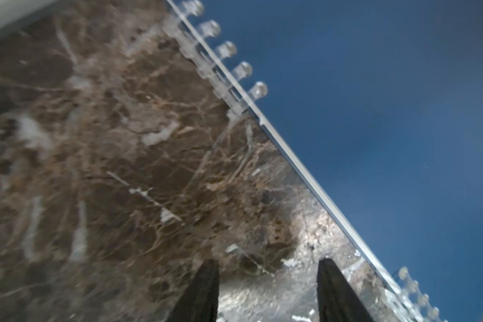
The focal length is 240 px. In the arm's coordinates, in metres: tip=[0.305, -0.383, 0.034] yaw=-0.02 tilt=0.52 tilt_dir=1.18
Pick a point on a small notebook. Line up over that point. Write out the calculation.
Small notebook: at (430, 111)
Spot straight below the gripper: (261, 255)
Error right in the picture ~ 0.082 m
Error up in the picture ~ 0.062 m
Picture right, in the arm's axes = (cos(yaw), sin(yaw)) = (cos(-0.02), sin(-0.02)) = (1.000, -0.020)
Picture up, in the arm's axes = (-sin(yaw), cos(yaw)) = (0.020, 1.000)
Move = error right * picture right + error up * picture up = 0.082 * (1.000, -0.020) + 0.062 * (0.020, 1.000) = (0.083, 0.060) m
Target = tip + move = (0.305, -0.383) + (0.083, 0.060) = (0.388, -0.323) m
Length of the move = sqrt(0.083**2 + 0.060**2) = 0.102 m
Lined up to begin with (within 0.02 m)? 0.102 >= 0.02, so no
